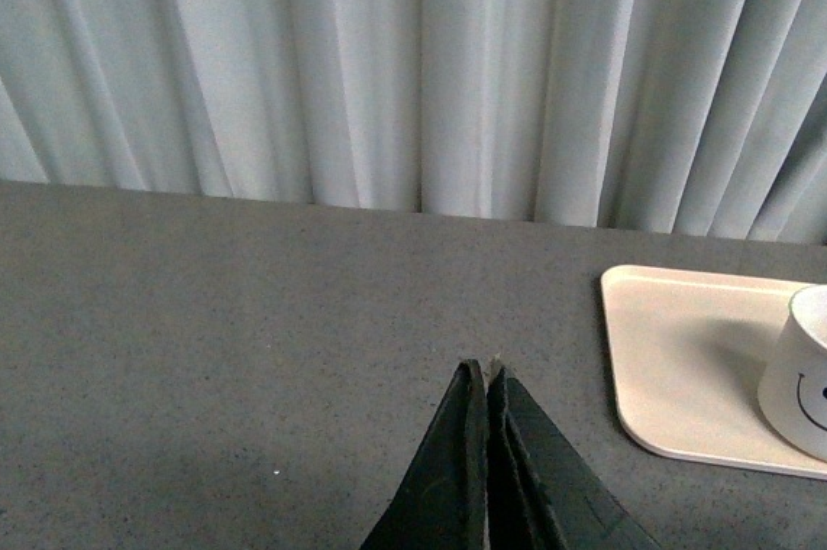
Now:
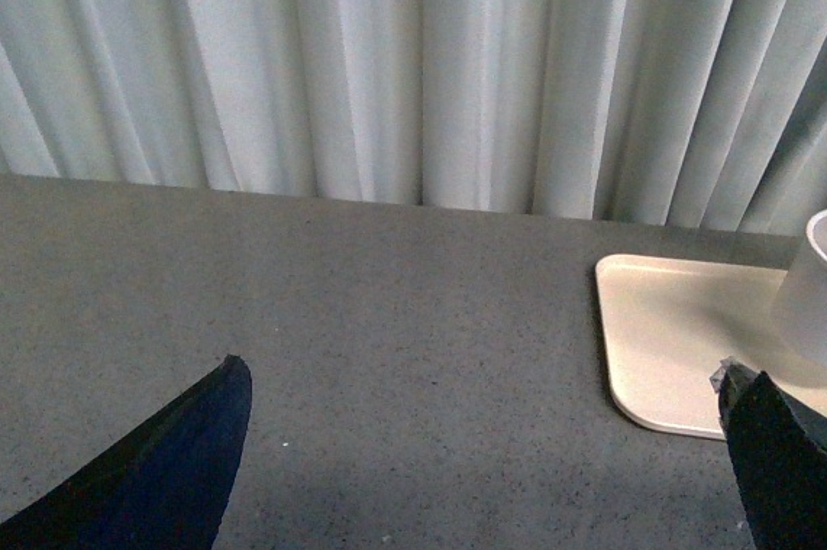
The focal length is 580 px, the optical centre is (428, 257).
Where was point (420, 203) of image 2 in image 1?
[419, 208]
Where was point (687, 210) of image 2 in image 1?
[695, 216]
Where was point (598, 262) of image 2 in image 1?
[604, 273]
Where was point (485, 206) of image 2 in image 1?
[486, 211]
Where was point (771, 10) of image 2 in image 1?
[785, 12]
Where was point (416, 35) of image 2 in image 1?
[414, 37]
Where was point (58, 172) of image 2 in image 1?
[47, 177]
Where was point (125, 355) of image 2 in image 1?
[110, 374]
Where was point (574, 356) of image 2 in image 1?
[579, 375]
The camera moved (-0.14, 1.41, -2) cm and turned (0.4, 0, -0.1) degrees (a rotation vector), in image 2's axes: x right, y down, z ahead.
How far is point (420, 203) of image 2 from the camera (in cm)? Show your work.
Same point in image 1: (419, 208)
Lens distortion: small
Corrected for the turn = (419, 208) rotated by (-0.4, 0, 0.1) degrees = (419, 212)
Shift in y = 212 − 203 = 9 px, too small to triangulate
Depth ≈ 71.4 cm
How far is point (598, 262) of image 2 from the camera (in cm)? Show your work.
Same point in image 1: (604, 273)
Lens distortion: small
Corrected for the turn = (604, 273) rotated by (-0.4, 0, 0.1) degrees = (604, 277)
Shift in y = 277 − 262 = 15 px
Pixels from centre = 277 − 257 = 20 px
Depth = (focal length × move down − pixels from centre × move ahead) ÷ shift = (580 × 1.41 − 20 × (-2)) ÷ 15 = (817.8 − (-40)) ÷ 15 = 857.8 ÷ 15 = 57.2 cm
